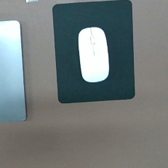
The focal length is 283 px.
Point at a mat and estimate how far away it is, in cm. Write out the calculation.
Position in the image: (70, 84)
Edges: (91, 1), (97, 100)
Apparent span = sqrt((97 - 91)**2 + (100 - 1)**2) = 99 px
True span ~ 20.6 cm
Depth = focal length * true span / apparent span = 283 * 20.6 / 99 = 58.9 cm
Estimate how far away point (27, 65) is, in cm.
59.2
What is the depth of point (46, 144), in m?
0.611
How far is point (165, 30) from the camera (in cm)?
58.3
